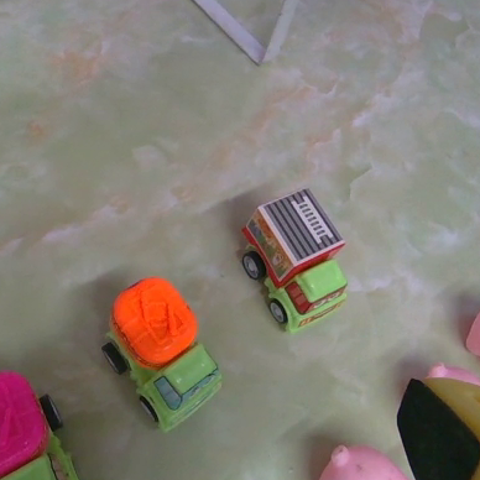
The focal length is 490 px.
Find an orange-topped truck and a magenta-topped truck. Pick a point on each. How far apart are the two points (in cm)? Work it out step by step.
Orange-topped truck: pixel (160, 349), depth ≈ 16.5 cm
Magenta-topped truck: pixel (22, 448), depth ≈ 14.6 cm
Gap in the image plane ≈ 4.8 cm
Depth gap = 16.5 − 14.6 = 1.9 cm
Total distance = √(gap in the image plane² + depth gap²) = √(4.8² + 1.9²) = 5.2 cm
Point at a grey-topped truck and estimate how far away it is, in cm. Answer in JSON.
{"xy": [295, 255], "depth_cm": 18.7}
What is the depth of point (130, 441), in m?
0.181
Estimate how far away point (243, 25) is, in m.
0.297
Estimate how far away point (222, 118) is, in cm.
26.1
